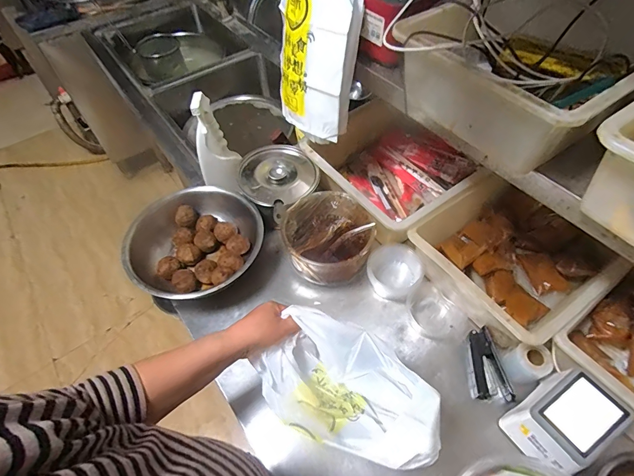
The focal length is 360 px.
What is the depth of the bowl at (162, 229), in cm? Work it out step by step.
Edges: (122, 243), (262, 243)
Actual size ≈ 28.5 cm
Size in the image = 262 − 122 = 140 px
Distance from the camera = focal length × actual size / size in the image = 360 × 28.5 / 140 = 73.3 cm
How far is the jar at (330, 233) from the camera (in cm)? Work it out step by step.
Edges: (280, 234), (376, 234)
Actual size ≈ 19.4 cm
Size in the image = 376 − 280 = 96 px
Distance from the camera = focal length × actual size / size in the image = 360 × 19.4 / 96 = 72.7 cm
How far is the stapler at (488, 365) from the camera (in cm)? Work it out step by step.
Edges: (474, 330), (504, 402)
Actual size ≈ 13.1 cm
Size in the image = √((504 − 474)² + (402 − 330)²) = 78 px
Distance from the camera = focal length × actual size / size in the image = 360 × 13.1 / 78 = 60.5 cm
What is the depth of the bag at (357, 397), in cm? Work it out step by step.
Edges: (251, 361), (438, 454)
Actual size ≈ 28.3 cm
Size in the image = √((438 − 251)² + (454 − 361)²) = 209 px
Distance from the camera = focal length × actual size / size in the image = 360 × 28.3 / 209 = 48.7 cm
